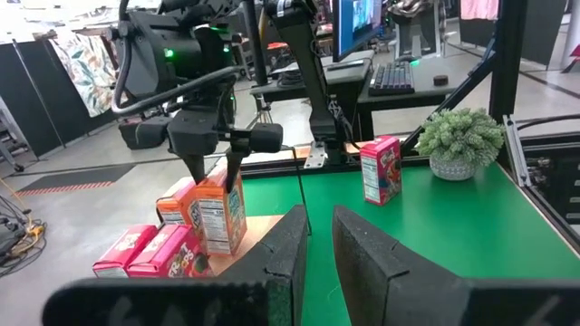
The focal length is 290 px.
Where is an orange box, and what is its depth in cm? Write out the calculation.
Location: (222, 209)
Opposite edges: (215, 166), (227, 255)
Apparent size = sqrt((227 - 215)^2 + (255 - 166)^2) = 90 px
True size: about 13.7 cm
Depth = focal length * true size / apparent size = 290 * 13.7 / 90 = 44.1 cm
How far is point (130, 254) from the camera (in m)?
0.330
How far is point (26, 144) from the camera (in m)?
4.544
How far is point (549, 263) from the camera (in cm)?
40.4
